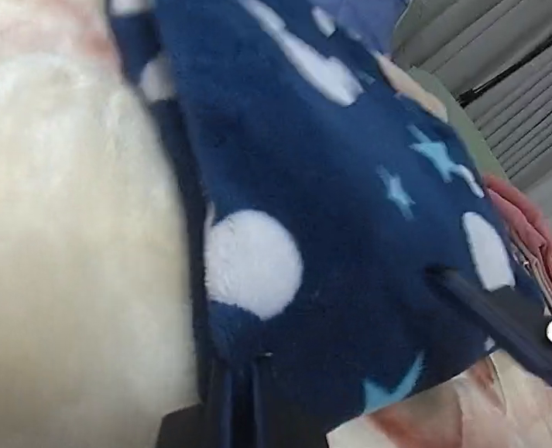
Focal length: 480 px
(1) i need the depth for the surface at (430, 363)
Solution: 16.7 centimetres.
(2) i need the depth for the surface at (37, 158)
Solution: 12.5 centimetres.
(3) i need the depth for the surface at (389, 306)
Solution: 16.1 centimetres.
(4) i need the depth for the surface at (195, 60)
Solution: 17.3 centimetres.
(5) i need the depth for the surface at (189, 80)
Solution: 16.5 centimetres.
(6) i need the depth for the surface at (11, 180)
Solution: 11.3 centimetres.
